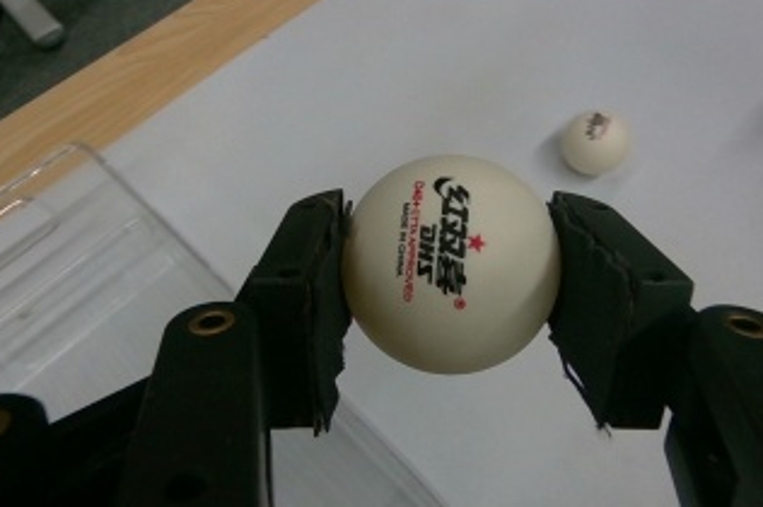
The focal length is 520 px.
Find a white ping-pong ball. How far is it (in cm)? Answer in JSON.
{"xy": [595, 136], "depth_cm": 30.7}
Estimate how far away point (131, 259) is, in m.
0.308
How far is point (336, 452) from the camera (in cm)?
26.1
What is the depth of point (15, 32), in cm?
122.2
